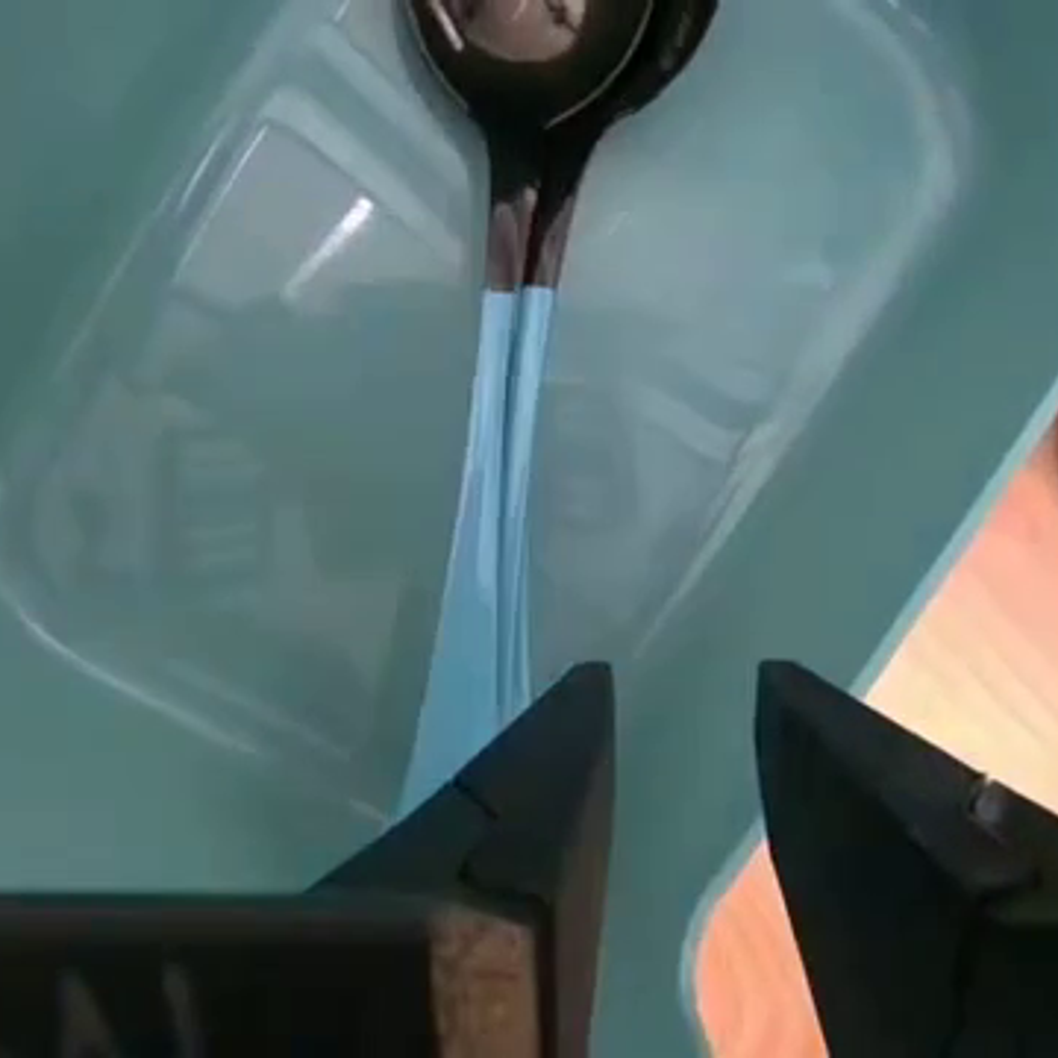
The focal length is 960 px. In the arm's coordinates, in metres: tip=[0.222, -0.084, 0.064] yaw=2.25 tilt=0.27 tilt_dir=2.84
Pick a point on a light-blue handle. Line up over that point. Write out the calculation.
Light-blue handle: at (492, 504)
Where the gripper would land: (559, 554)
Error right in the image ≈ -0.014 m
Error up in the image ≈ 0.011 m
Image right, in the arm's axes = (cos(yaw), sin(yaw)) = (cos(2.25), sin(2.25)) = (-0.628, 0.778)
Image up, in the arm's axes = (-sin(yaw), cos(yaw)) = (-0.778, -0.628)
Move = error right × image right + error up × image up = -0.014 × (-0.628, 0.778) + 0.011 × (-0.778, -0.628) = (0.000, -0.018) m
Target = tip + move = (0.222, -0.084) + (0.000, -0.018) = (0.222, -0.102) m
Length of the move = √(0.000² + (-0.018)²) = 0.018 m
Lined up before moving (within 0.02 m)? 0.018 < 0.02, so yes
